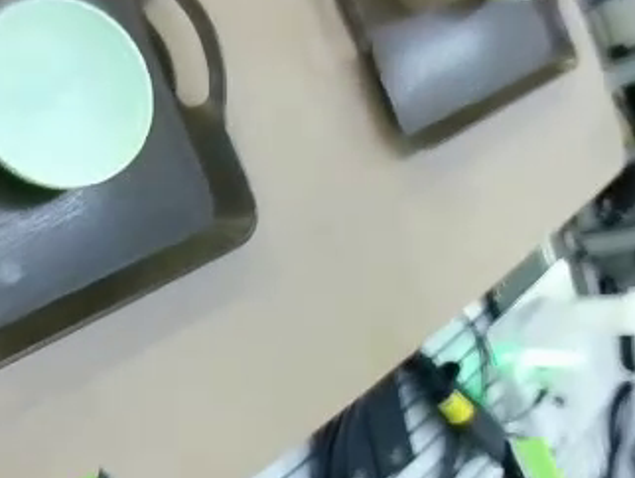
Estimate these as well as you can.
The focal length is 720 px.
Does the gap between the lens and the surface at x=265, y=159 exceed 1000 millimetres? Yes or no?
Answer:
No.
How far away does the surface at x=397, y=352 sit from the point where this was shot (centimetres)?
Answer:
61.2 centimetres.
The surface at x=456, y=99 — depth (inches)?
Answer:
27.4 inches.
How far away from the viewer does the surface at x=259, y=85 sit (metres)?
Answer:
0.541 metres.
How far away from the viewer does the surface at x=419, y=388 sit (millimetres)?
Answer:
831 millimetres.
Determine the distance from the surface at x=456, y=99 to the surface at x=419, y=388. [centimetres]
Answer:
34.1 centimetres.
